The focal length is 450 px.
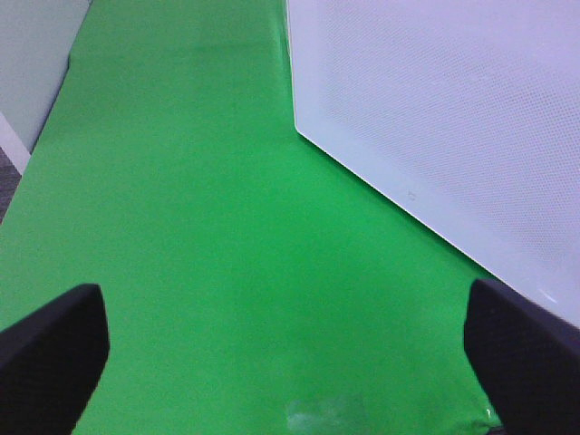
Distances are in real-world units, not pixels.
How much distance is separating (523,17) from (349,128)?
217 mm

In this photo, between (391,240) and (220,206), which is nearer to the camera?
(391,240)

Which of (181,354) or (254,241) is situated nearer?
(181,354)

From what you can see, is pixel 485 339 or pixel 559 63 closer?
pixel 485 339

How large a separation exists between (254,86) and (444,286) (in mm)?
395

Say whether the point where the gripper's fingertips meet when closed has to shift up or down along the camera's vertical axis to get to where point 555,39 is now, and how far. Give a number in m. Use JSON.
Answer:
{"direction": "up", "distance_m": 0.123}

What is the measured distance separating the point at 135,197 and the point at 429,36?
0.358m

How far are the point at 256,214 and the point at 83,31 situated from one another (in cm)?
56.1

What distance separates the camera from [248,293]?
1.381ft

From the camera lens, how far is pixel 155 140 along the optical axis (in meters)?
0.589

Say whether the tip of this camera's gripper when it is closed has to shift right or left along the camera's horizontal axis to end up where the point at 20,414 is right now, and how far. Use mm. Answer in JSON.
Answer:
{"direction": "left", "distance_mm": 50}

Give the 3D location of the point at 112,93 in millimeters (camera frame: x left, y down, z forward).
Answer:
(261, -155, 669)

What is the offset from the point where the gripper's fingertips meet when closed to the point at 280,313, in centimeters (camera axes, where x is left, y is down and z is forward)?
(0.7, 7.2, 28.4)

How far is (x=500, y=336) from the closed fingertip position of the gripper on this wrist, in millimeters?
52

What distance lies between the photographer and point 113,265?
17.94 inches

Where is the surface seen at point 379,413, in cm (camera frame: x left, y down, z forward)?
(-6.9, 16.3, 34.1)

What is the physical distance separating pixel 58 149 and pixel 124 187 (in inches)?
5.16

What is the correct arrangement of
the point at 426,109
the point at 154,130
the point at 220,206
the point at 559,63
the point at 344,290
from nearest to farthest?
the point at 559,63 → the point at 426,109 → the point at 344,290 → the point at 220,206 → the point at 154,130

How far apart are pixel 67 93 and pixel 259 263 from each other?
1.455 feet

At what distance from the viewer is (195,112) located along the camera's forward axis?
2.039 feet

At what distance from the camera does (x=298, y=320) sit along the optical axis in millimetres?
398

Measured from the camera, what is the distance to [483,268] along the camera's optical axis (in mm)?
417

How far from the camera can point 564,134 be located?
0.285 metres

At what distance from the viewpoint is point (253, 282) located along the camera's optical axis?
1.405 ft

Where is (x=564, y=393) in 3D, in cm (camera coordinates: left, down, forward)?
(-5.1, 3.6, 8.4)

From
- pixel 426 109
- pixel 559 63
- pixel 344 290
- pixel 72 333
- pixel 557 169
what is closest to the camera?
pixel 72 333

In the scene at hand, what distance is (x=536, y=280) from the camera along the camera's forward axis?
0.368m
